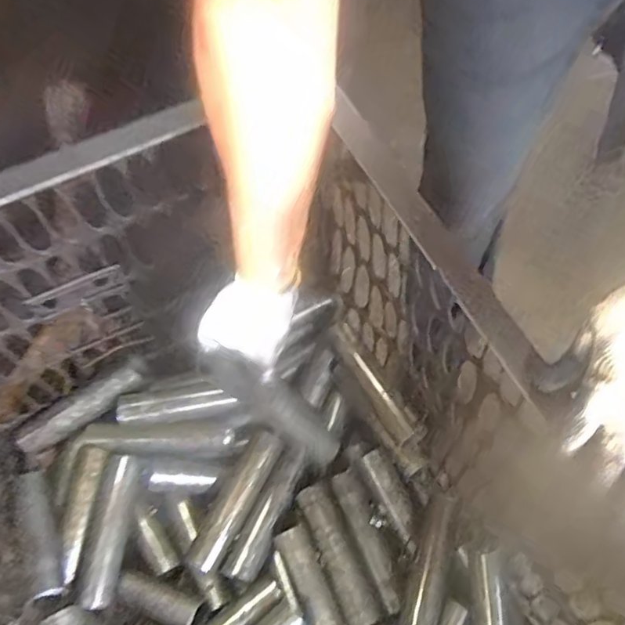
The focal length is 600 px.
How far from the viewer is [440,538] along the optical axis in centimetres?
68.5

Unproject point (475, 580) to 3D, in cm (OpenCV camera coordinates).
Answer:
(18.6, 30.6, 63.5)

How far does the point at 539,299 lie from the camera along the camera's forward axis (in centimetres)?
122.7

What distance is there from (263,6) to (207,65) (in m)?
0.062

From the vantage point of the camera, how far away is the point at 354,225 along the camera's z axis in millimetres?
679

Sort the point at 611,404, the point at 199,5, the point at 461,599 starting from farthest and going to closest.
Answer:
the point at 461,599
the point at 199,5
the point at 611,404

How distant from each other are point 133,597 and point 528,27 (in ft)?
2.320

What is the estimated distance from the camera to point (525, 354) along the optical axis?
0.436 m

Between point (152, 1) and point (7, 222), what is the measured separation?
35.0cm

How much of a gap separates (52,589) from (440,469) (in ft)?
1.520

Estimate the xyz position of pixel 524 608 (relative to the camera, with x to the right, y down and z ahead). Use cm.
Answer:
(24.8, 34.5, 64.1)

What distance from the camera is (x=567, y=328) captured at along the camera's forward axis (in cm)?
121.5

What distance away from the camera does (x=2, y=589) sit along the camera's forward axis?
0.594m

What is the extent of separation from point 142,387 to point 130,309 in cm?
10.2

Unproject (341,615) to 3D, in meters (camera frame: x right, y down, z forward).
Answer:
(0.034, 0.358, 0.660)

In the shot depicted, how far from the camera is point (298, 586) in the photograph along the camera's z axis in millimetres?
679

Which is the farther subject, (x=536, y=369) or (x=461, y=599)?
(x=461, y=599)

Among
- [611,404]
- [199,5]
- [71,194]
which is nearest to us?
[611,404]

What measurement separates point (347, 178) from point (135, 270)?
25.4 centimetres

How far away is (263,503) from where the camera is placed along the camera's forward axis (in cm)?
74.2

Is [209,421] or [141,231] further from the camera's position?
[209,421]

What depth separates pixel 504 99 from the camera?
1.834 feet

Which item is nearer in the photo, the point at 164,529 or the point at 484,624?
the point at 484,624
